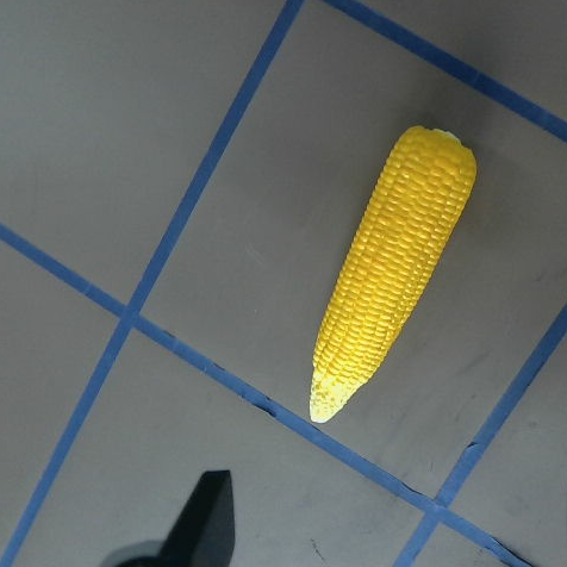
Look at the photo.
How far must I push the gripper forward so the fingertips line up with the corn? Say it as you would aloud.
fourteen centimetres
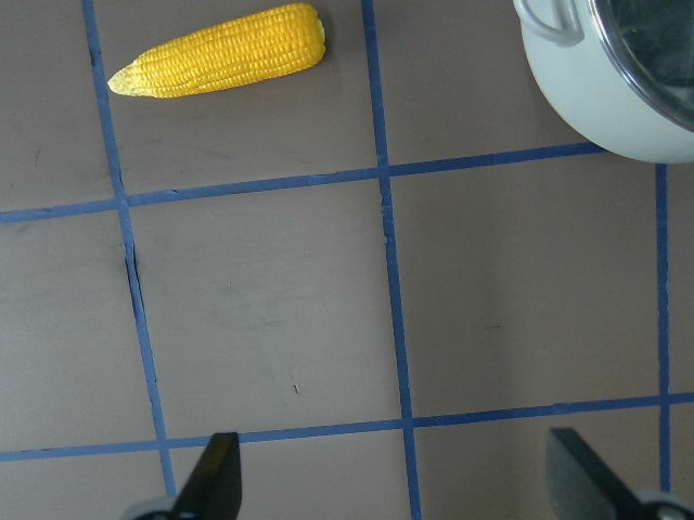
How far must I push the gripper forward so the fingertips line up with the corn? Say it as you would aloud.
twenty-five centimetres
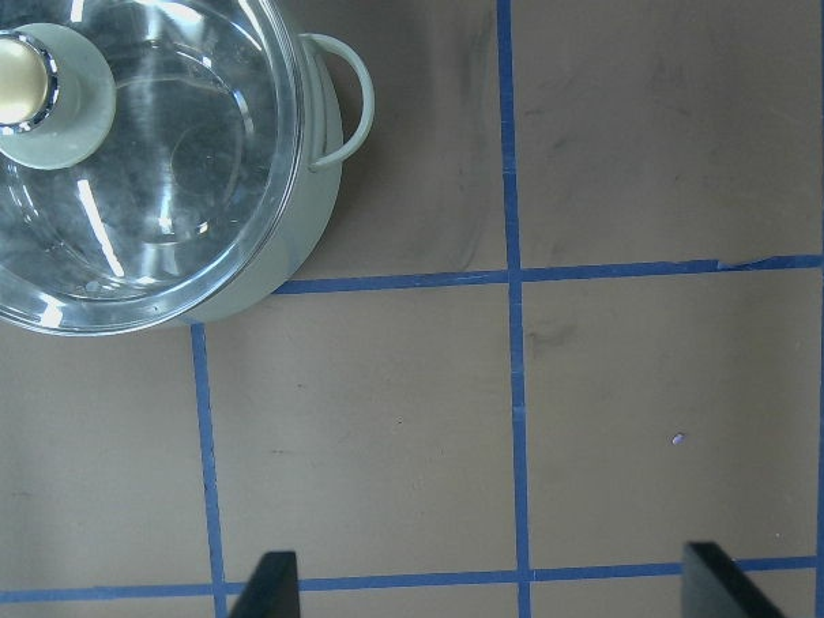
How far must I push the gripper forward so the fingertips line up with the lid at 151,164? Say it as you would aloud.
twenty-one centimetres
